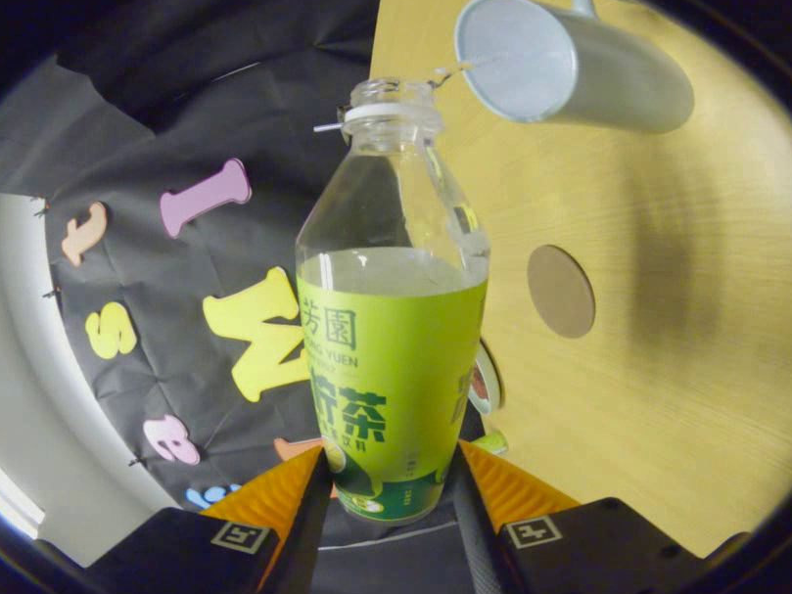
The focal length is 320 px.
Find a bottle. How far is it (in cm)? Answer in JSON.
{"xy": [391, 350], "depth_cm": 8.3}
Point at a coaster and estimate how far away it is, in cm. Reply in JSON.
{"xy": [561, 291], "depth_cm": 30.8}
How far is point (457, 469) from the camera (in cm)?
11.7
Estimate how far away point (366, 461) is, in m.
0.101
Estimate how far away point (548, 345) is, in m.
0.384
